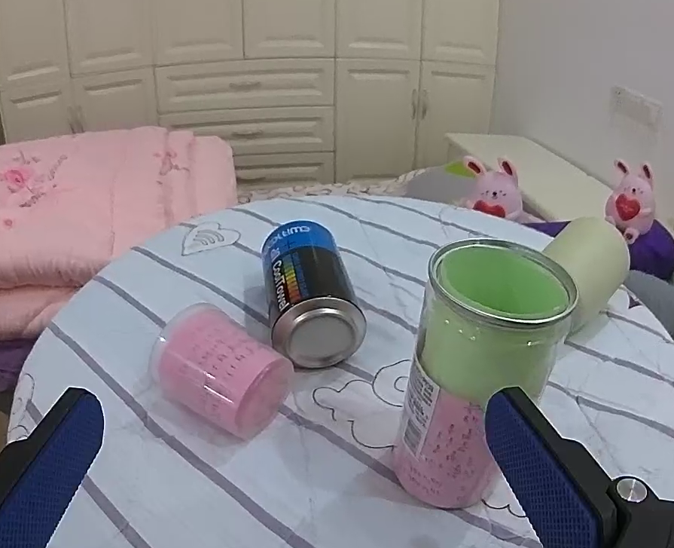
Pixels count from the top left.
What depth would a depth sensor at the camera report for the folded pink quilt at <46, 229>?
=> I'd say 31.3in.
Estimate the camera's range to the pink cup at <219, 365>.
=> Looks like 9.8in.
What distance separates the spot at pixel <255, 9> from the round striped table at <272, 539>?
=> They're about 76.5in apart.
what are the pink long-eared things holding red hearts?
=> toy bunnies
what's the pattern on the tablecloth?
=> It's white with grey stripes and outlined cloud and heart drawings.
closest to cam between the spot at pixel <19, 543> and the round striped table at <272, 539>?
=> The nearer one is the spot at pixel <19, 543>.
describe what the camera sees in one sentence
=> A gripper faces a round table holding a can and several pink and green cylindrical containers, with a pink quilt, plush-looking pink bunnies and cream cabinets behind it.
